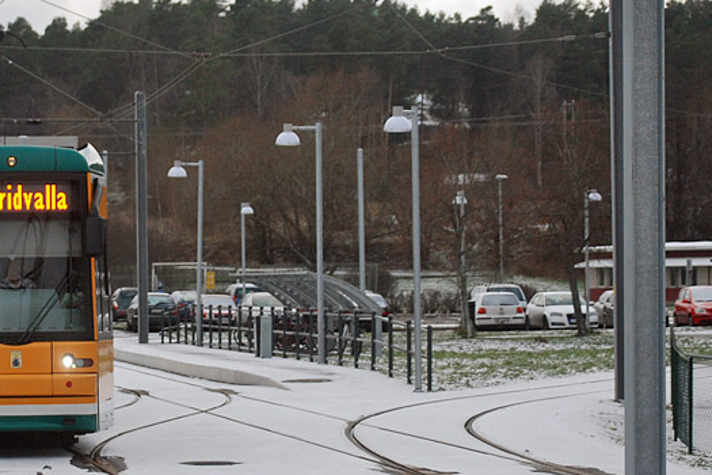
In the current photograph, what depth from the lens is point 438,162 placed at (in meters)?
65.4

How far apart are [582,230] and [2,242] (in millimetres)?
36966

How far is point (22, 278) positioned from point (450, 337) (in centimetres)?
3484

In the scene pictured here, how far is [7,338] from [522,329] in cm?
4613

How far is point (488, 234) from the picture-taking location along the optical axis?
53.5 m

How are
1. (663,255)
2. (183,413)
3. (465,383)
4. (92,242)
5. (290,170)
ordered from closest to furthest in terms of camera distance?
(663,255)
(92,242)
(183,413)
(465,383)
(290,170)

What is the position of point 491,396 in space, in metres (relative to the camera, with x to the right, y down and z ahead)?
(2.27, 2.67, 27.48)

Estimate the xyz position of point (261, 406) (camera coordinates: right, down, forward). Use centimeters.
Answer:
(-149, 264, 2554)

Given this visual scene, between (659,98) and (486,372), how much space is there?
24454mm

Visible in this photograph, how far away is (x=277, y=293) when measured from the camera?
40.7 meters

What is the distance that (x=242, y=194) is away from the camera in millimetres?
76653

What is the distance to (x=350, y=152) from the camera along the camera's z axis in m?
75.3

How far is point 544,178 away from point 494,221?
17.7 feet

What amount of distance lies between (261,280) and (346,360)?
2.94 meters

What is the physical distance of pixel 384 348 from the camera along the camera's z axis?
37555mm

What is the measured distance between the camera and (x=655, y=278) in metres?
9.01

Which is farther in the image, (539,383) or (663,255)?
(539,383)

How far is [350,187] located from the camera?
74061mm

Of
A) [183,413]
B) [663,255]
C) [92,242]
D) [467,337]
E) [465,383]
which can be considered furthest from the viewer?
[467,337]

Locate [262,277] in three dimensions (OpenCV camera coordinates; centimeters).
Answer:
(-237, 101, 4116)

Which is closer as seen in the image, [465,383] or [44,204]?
[44,204]

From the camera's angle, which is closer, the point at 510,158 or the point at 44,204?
the point at 44,204

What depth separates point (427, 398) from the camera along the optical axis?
2719cm
